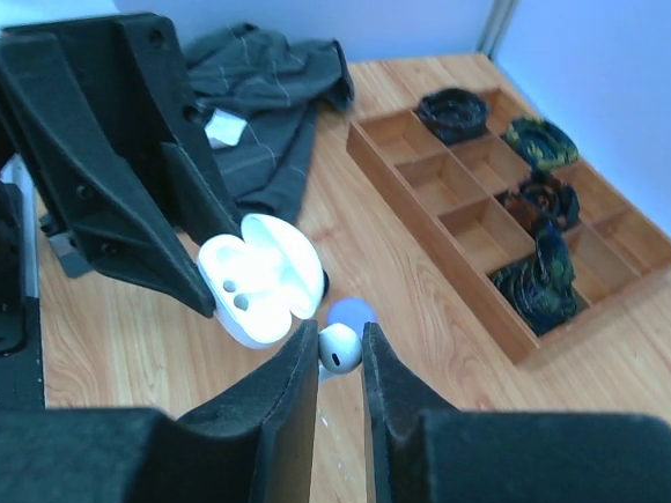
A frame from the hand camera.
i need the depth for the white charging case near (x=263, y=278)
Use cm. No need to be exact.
It's 18 centimetres away.
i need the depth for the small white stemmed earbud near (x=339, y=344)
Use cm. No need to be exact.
It's 14 centimetres away.
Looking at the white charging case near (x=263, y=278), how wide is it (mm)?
Roughly 45 millimetres.
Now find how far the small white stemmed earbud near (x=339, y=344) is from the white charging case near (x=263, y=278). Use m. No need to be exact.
It comes to 0.06 metres.
